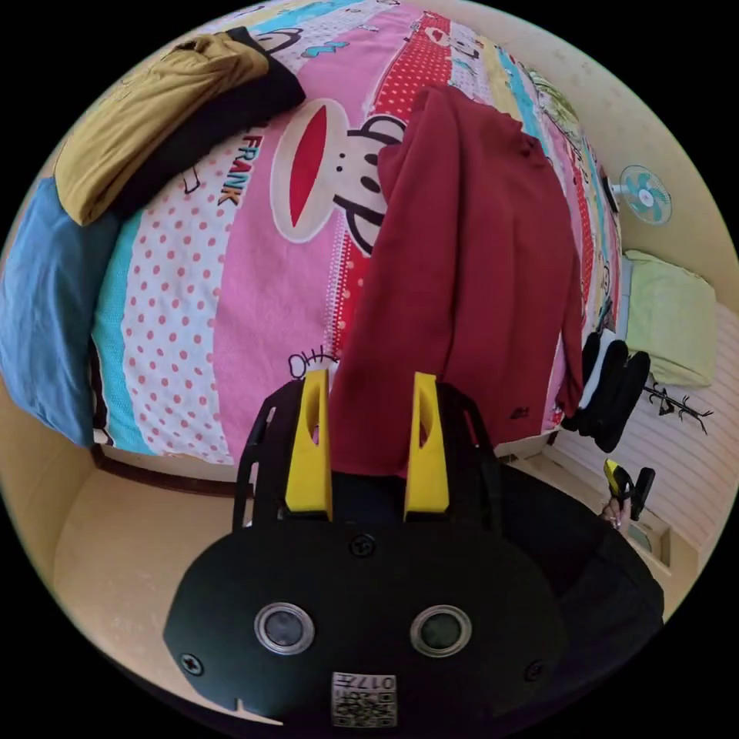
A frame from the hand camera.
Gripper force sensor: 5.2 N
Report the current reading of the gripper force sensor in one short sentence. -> The gripper force sensor reads 5.2 N.
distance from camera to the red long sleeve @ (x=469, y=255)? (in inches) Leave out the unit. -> 7.8
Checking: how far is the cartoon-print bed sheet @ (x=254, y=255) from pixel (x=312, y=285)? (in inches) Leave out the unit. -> 2.3
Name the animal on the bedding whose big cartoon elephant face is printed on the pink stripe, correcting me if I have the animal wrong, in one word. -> Monkey
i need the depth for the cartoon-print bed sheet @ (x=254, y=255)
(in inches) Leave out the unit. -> 5.9
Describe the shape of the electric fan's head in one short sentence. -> The fan's head is round.
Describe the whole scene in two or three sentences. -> A gripper with yellow fingertips is held over a bed covered in a colourful striped sheet with cartoon prints. A dark red garment lies on the bed in front of it, with blue, black and mustard-coloured fabric items to the left. A fan and a second gripper held in a person's hand can be seen on the right.
